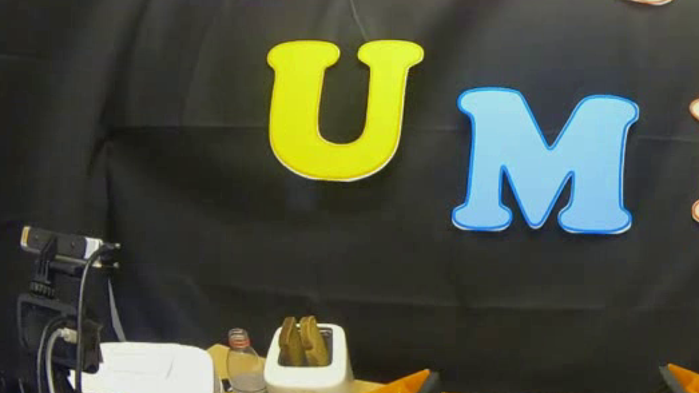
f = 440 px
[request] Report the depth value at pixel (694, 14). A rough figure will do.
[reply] Around 59 cm.
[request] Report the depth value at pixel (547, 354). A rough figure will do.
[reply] Around 71 cm.
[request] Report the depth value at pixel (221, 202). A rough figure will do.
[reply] Around 93 cm.
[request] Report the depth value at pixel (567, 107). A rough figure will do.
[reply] Around 69 cm.
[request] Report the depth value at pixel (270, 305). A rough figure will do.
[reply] Around 91 cm.
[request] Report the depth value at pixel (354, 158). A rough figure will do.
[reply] Around 81 cm.
